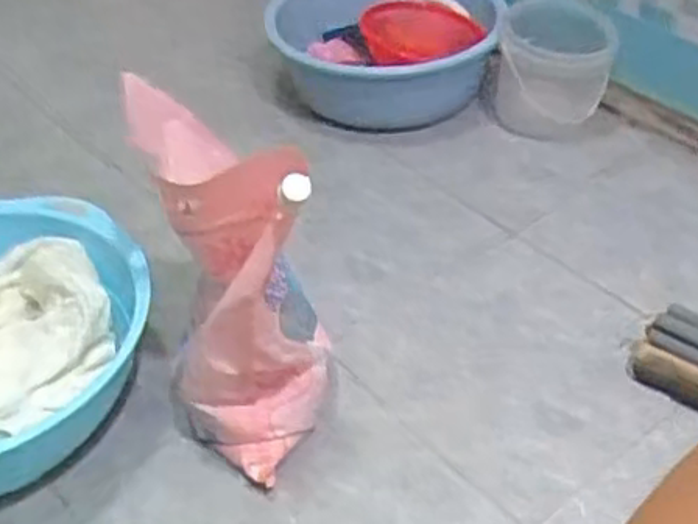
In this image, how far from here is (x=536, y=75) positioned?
133.6 cm

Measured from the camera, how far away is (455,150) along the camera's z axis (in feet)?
4.60

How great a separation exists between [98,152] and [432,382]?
0.75 meters

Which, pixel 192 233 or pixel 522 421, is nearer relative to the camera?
pixel 192 233

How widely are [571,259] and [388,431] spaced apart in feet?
1.21

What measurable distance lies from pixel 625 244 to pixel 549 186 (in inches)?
5.54

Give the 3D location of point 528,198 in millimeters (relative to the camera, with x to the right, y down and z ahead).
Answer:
(240, -84, 1262)

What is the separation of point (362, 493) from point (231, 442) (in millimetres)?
134

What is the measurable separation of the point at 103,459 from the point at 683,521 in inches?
29.96

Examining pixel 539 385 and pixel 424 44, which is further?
pixel 424 44

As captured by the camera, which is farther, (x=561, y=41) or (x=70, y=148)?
(x=70, y=148)

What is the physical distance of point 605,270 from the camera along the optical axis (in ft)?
3.75

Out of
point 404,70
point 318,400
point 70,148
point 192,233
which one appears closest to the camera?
point 192,233

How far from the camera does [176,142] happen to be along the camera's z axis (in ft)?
2.94

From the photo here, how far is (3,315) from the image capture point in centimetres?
100.9

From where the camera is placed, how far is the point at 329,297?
1.10 metres

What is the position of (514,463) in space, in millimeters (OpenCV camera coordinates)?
(155, 189, 885)

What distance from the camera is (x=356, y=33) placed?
1.54 m

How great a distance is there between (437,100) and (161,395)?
62.3 cm

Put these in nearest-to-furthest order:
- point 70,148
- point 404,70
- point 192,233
1. point 192,233
2. point 404,70
3. point 70,148

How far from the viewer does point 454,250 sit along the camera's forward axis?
1.19m

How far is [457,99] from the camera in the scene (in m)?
1.40

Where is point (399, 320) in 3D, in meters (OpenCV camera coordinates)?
(0.058, 0.066, 1.080)
